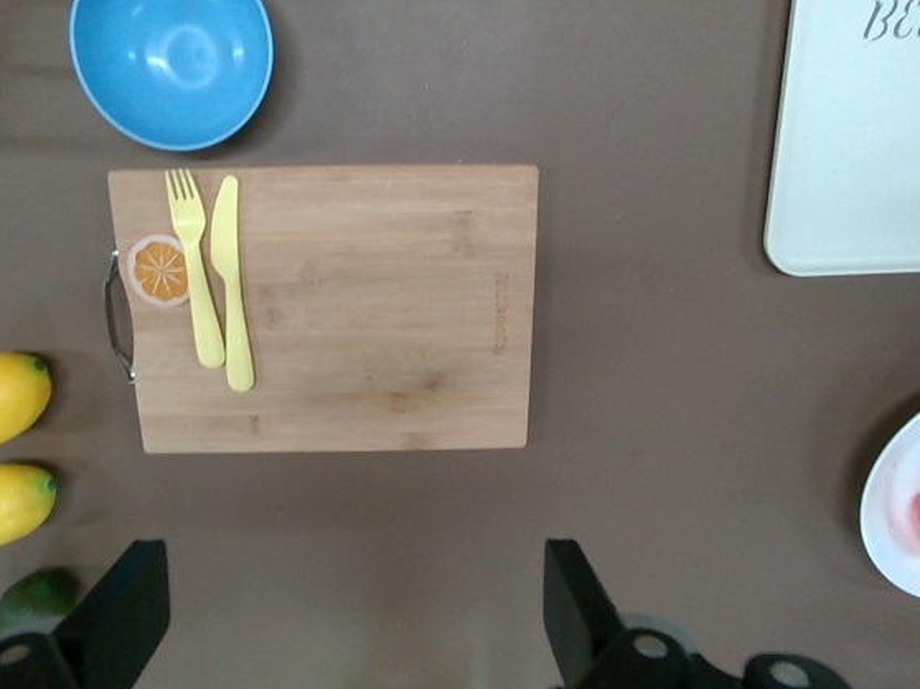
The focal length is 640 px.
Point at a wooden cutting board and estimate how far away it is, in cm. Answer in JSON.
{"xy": [389, 276], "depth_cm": 51.0}
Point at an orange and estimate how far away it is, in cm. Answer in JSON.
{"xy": [155, 256], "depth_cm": 50.0}
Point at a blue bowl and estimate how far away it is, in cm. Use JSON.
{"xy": [170, 28], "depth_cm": 45.9}
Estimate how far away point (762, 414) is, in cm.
56.2
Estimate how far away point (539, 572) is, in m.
0.600
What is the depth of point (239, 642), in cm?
61.6
